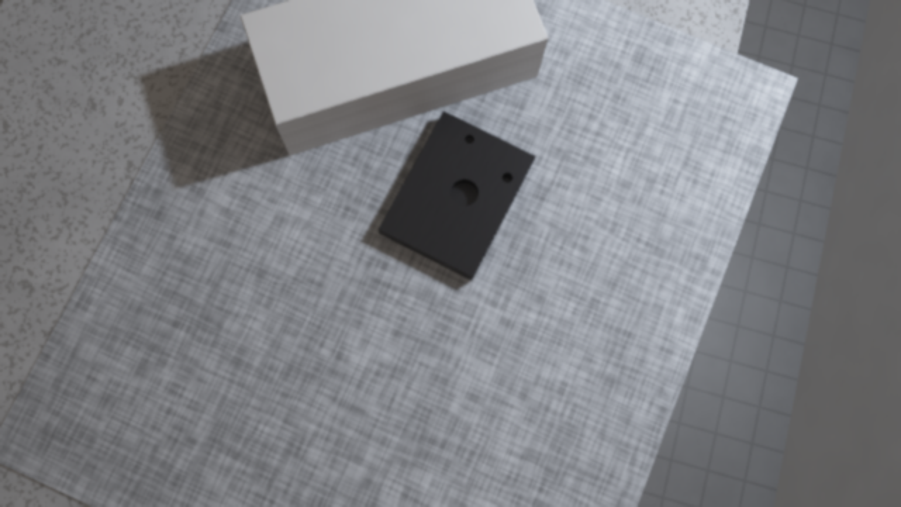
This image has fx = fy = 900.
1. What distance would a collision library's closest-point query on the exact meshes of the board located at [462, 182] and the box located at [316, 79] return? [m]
0.007
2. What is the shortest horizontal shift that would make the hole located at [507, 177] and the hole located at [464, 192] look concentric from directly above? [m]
0.034
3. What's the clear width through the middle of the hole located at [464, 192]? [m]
0.021
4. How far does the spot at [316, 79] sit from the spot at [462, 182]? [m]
0.132
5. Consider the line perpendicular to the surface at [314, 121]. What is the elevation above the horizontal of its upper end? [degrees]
0
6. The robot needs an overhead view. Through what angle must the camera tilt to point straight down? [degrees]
13
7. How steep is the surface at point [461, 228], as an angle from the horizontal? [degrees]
0
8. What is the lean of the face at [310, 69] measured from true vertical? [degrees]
90
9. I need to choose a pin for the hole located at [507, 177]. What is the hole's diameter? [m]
0.008
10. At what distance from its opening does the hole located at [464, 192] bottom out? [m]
0.009
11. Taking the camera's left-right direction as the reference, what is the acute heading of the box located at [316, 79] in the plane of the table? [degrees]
19
